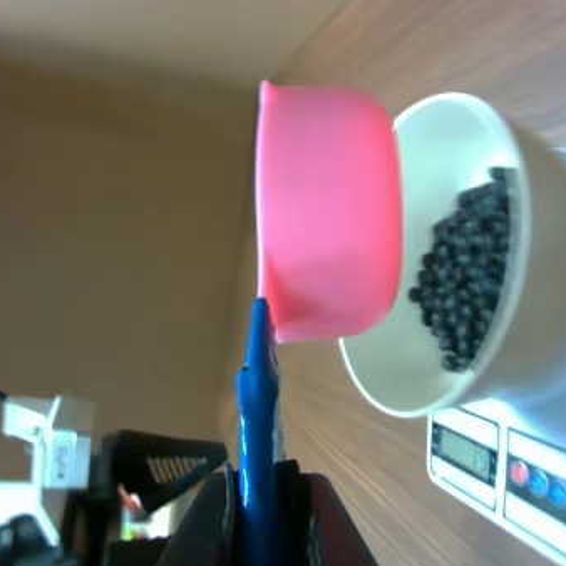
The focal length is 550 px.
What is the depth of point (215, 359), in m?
1.047
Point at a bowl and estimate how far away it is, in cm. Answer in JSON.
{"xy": [457, 139], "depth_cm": 30.6}
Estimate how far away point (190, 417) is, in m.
1.049
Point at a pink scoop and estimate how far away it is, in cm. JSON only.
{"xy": [329, 169], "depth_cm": 13.1}
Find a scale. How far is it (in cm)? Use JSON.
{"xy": [540, 461], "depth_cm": 28.9}
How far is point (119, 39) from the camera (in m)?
0.850
